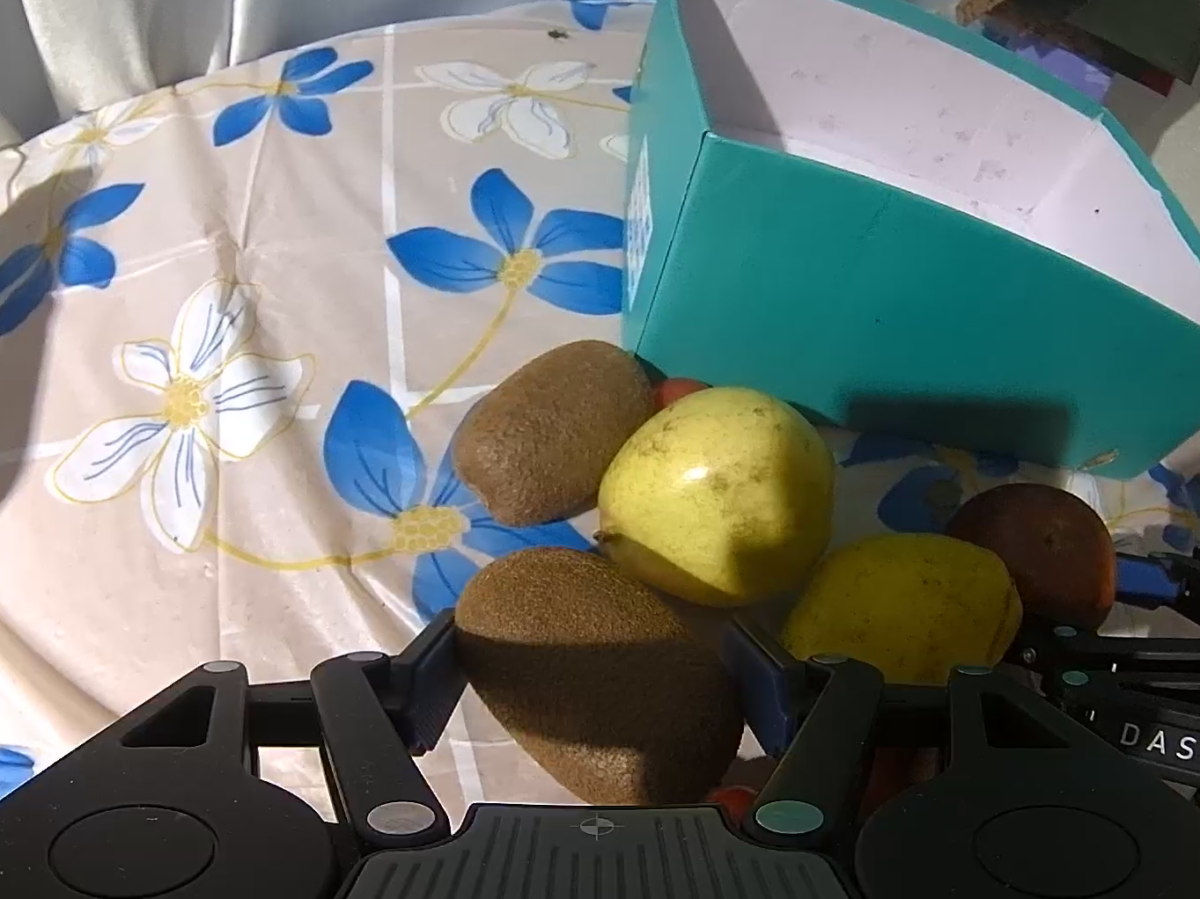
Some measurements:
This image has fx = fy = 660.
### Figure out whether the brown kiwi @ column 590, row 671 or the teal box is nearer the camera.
the brown kiwi

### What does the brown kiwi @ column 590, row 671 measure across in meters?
0.042 m

